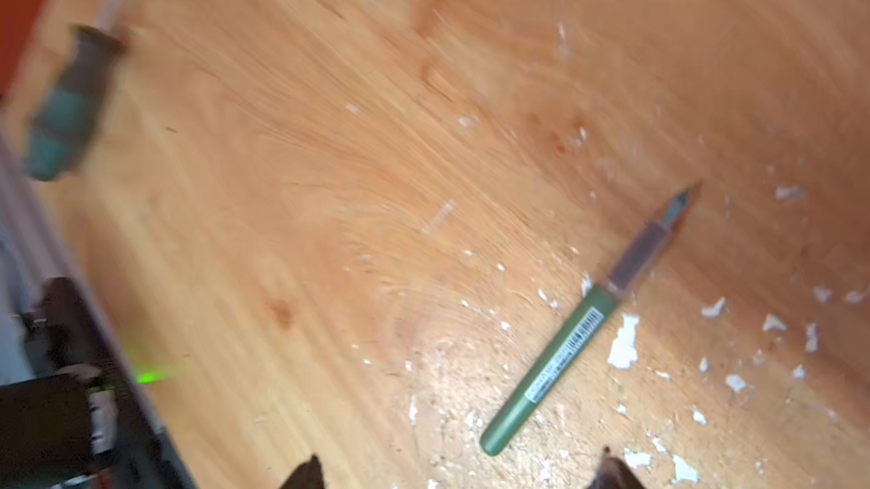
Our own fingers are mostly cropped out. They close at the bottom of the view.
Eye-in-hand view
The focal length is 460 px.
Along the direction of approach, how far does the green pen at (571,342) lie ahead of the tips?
7.5 cm in the pointing direction.
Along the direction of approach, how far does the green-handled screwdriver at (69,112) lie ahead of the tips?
25.3 cm in the pointing direction.
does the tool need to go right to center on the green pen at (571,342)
Yes
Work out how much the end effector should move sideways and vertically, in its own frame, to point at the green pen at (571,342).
You'd move 4.1 cm to the right and 2.7 cm down.
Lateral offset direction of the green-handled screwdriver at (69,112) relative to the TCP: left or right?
Left!
